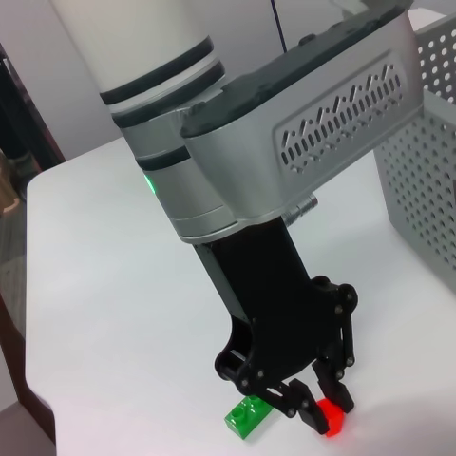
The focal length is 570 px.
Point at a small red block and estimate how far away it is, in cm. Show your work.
Position in the image: (330, 419)
Edges: (328, 398), (336, 434)
Span in pixels = sqrt((336 - 328)^2 + (434 - 398)^2) = 37 px
True span ≈ 2.1 cm
Depth = focal length * true span / span in pixels = 570 * 2.1 / 37 = 32.4 cm
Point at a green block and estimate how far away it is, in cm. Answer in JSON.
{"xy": [245, 417], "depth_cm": 36.7}
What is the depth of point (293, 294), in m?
0.28
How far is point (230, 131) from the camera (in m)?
0.21
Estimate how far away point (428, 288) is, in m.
0.41
